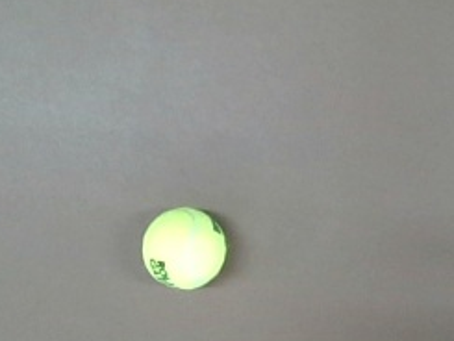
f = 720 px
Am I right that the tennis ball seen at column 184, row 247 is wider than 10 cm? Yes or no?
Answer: No.
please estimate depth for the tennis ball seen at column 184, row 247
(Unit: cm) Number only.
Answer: 57.7
